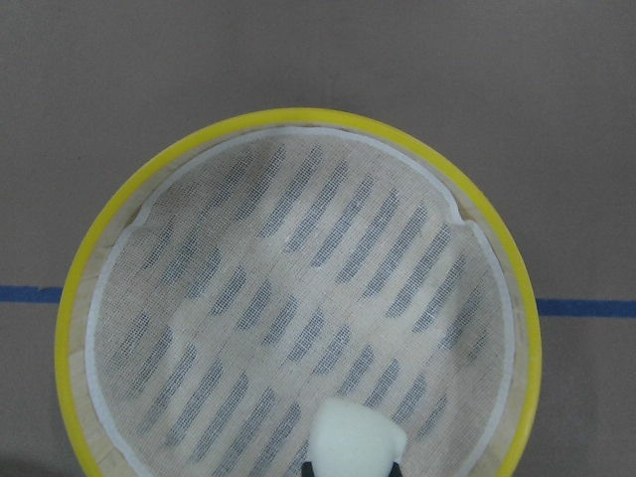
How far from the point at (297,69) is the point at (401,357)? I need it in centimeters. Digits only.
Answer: 17.1
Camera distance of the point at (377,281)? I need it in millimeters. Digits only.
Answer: 242
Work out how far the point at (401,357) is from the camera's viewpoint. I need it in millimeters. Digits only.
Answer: 243
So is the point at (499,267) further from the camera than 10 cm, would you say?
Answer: Yes
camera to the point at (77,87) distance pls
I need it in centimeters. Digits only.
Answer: 27.1
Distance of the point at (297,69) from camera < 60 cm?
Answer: Yes
